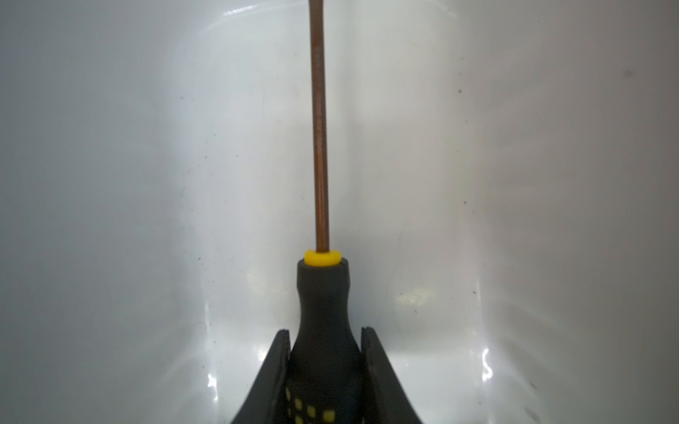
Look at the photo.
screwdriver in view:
Yep
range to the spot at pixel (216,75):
4.1 inches
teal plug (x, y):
Teal plug not found
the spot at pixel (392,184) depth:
4.2 inches
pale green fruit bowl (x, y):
Pale green fruit bowl not found
